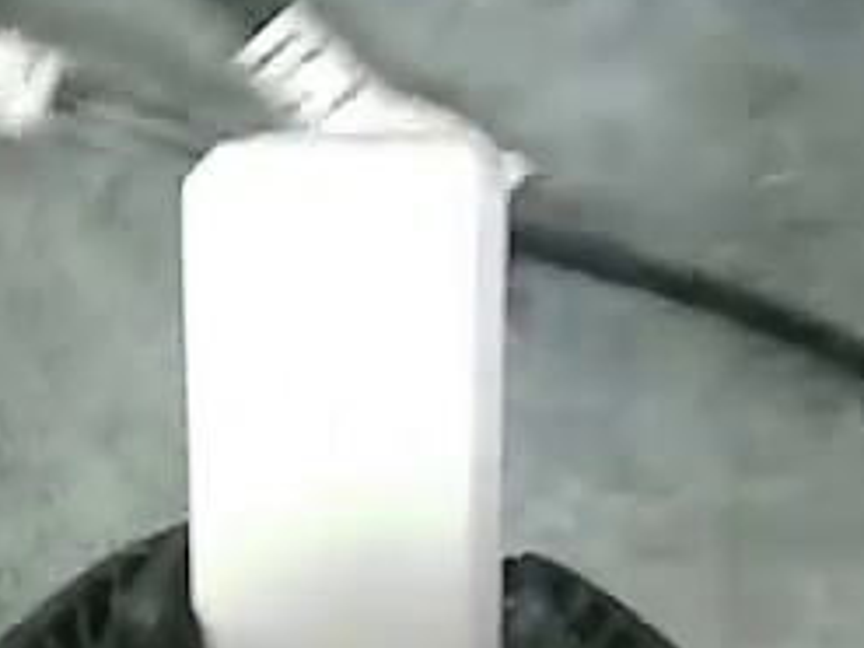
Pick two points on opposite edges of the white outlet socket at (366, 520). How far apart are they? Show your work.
Physical size ≈ 2.3 cm
Edges: (190, 520), (498, 520)
Apparent size = 498 − 190 = 308 px
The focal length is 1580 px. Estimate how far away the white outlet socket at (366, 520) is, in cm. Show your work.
Depth = focal length × physical size ÷ apparent size = 1580 × 2.3 ÷ 308 = 11.8 cm
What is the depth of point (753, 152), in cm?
21.5
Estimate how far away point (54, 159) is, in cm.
23.3
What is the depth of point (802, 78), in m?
0.214
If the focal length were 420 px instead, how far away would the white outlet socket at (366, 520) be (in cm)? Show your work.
Depth = focal length × physical size ÷ apparent size = 420 × 2.3 ÷ 308 = 3.1 cm
